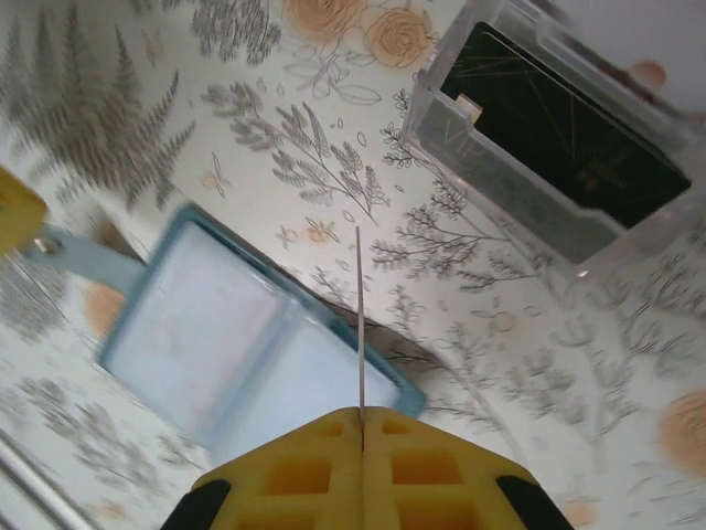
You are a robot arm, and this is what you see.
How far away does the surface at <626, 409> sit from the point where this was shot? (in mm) Estimated at 189 millimeters.
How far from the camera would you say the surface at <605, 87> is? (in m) I'd estimate 0.15 meters.
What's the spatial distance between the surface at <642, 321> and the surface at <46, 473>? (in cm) Looks like 33 centimeters.
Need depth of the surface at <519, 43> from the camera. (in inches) That's 6 inches.
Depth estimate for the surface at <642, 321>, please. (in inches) Estimated at 7 inches.
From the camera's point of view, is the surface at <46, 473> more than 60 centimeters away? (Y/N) N
